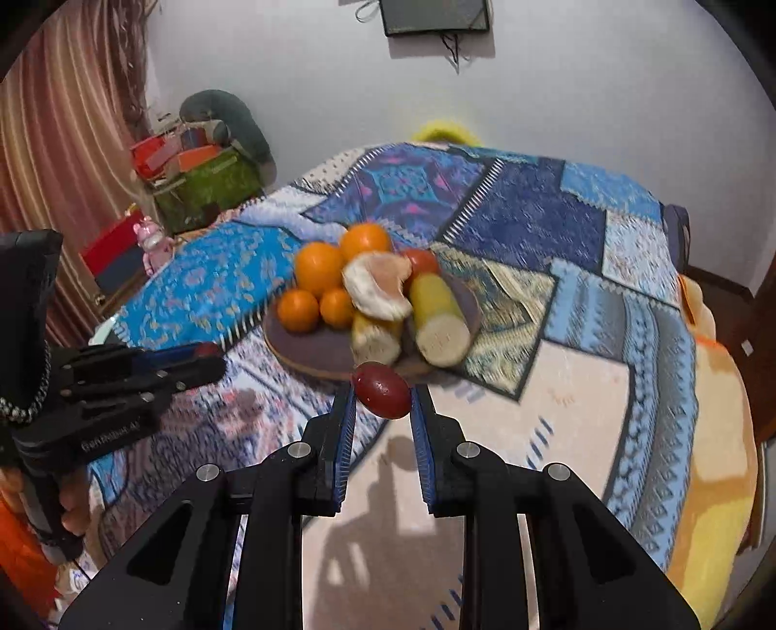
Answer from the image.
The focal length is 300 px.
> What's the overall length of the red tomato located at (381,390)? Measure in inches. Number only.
1
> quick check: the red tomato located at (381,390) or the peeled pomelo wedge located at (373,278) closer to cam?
red tomato
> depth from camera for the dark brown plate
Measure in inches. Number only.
9
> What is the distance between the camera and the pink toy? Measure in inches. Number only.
28
